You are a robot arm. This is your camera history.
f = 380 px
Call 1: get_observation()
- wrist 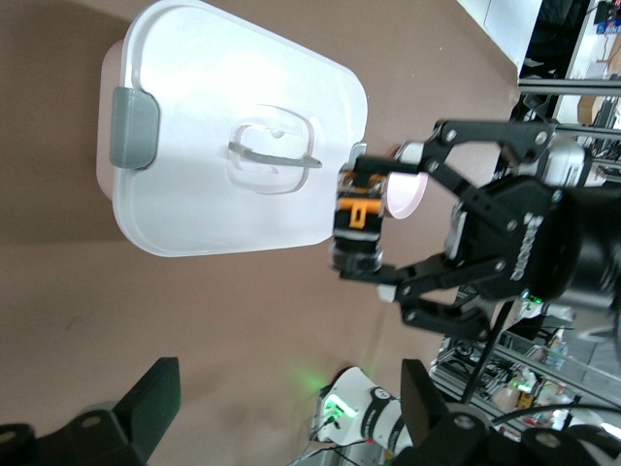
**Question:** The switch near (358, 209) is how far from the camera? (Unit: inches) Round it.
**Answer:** Estimated at 8 in.

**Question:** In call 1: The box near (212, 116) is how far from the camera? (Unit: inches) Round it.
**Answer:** The depth is 14 in.

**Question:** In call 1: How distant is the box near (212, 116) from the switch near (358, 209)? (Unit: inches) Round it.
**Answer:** Roughly 9 in.

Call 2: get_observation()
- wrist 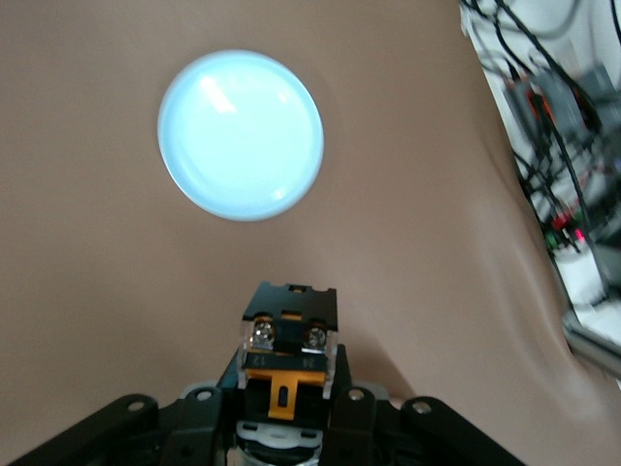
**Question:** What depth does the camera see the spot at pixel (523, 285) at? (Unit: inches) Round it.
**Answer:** Its depth is about 24 in.

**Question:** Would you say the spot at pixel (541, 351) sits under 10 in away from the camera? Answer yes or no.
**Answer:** no

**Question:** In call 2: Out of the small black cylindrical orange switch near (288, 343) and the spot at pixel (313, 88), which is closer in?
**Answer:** I'd say the small black cylindrical orange switch near (288, 343).

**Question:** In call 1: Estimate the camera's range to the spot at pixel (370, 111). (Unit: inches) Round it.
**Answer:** 31 in or so.

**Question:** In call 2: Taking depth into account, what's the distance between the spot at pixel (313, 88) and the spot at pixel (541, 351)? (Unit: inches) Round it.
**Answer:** 22 in

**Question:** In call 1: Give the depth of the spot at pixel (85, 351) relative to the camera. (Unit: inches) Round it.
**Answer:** Close to 19 in.

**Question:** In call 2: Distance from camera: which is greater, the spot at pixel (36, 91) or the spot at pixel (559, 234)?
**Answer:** That's the spot at pixel (559, 234).

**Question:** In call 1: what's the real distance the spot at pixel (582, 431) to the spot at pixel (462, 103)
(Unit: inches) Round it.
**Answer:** Straight line: 41 in.

